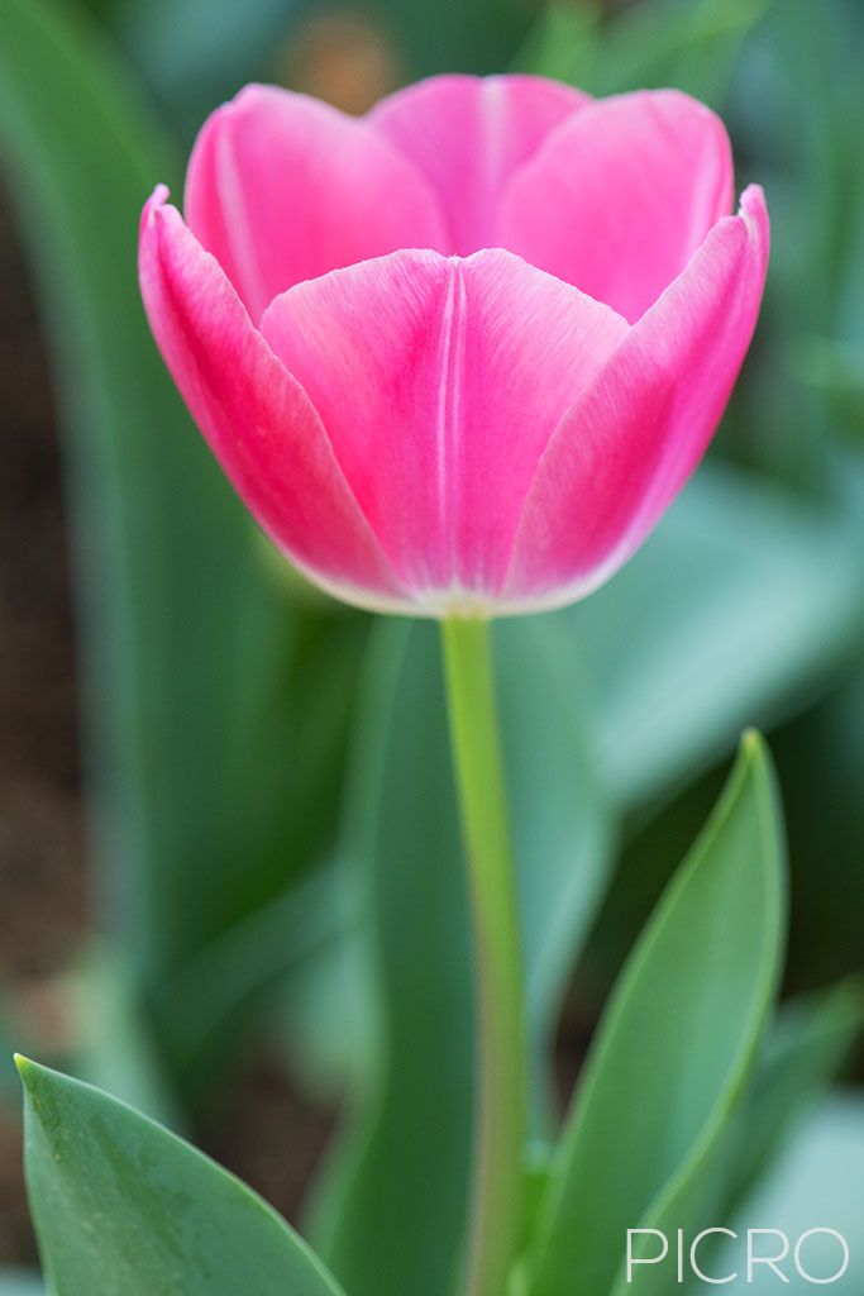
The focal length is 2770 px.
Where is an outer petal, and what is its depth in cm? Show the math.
Position in the image: (253, 414)
Endpoints: (144, 211), (366, 600)
Size in the image = sqrt((366 - 144)^2 + (600 - 211)^2) = 448 px
Real size: about 4.4 cm
Depth = focal length * real size / size in the image = 2770 * 4.4 / 448 = 27.2 cm
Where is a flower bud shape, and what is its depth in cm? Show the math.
Position in the image: (456, 325)
Endpoints: (161, 341), (757, 310)
Size in the image = sqrt((757 - 161)^2 + (341 - 310)^2) = 597 px
Real size: about 6.0 cm
Depth = focal length * real size / size in the image = 2770 * 6.0 / 597 = 27.8 cm
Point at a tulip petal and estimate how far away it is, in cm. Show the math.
Position in the image: (643, 419)
Endpoints: (530, 605), (763, 198)
Size in the image = sqrt((763 - 530)^2 + (605 - 198)^2) = 469 px
Real size: about 4.6 cm
Depth = focal length * real size / size in the image = 2770 * 4.6 / 469 = 27.2 cm
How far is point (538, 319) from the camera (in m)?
0.267
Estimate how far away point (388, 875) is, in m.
0.399
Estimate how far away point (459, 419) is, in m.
0.270
